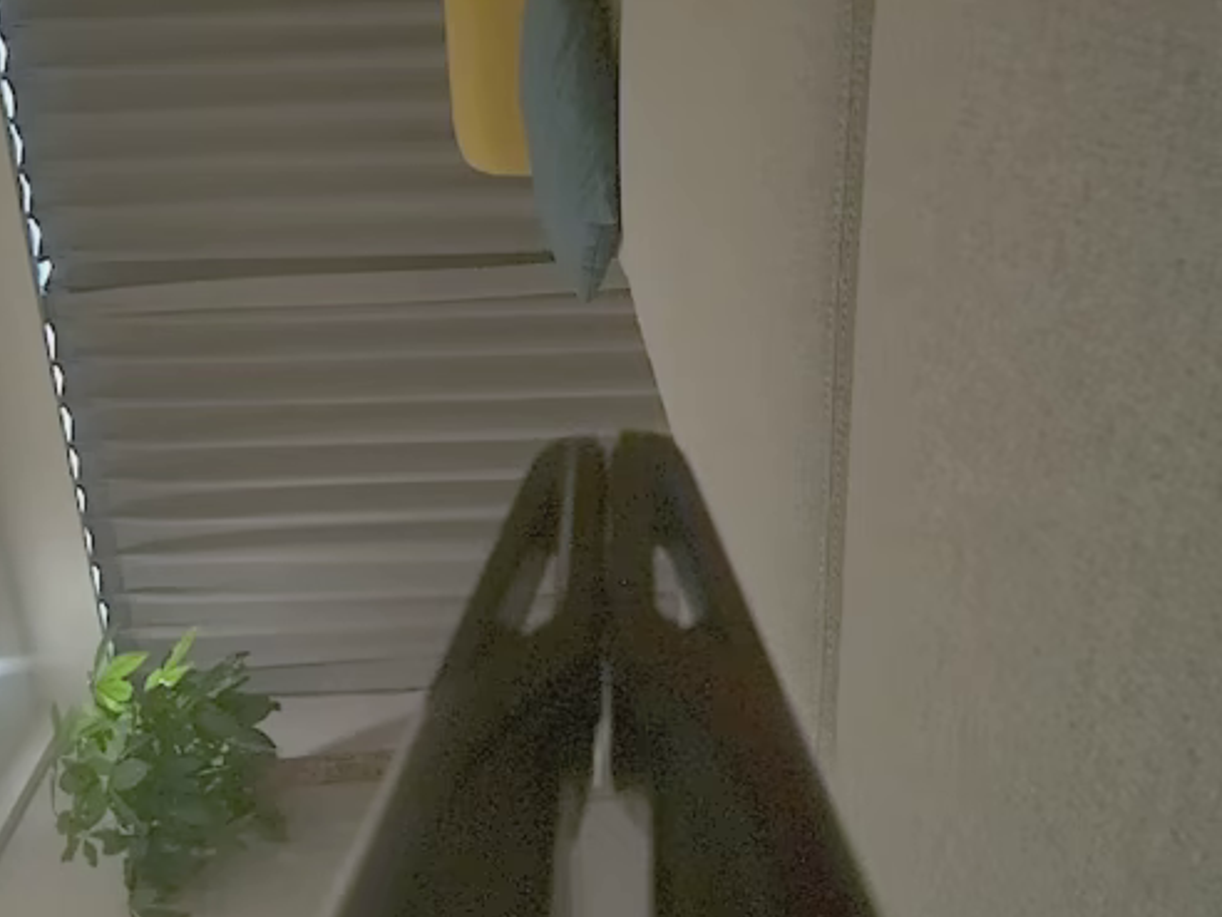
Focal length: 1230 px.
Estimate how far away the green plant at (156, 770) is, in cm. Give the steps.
Real span ≈ 75.2 cm
Endpoints: (62, 853), (249, 689)
Span in the image = √((249 - 62)² + (853 - 689)²) = 249 px
Depth = focal length · real span / span in the image = 1230 · 75.2 / 249 = 371.5 cm
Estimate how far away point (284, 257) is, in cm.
396.5
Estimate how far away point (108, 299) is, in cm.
396.1
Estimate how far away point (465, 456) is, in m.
4.223
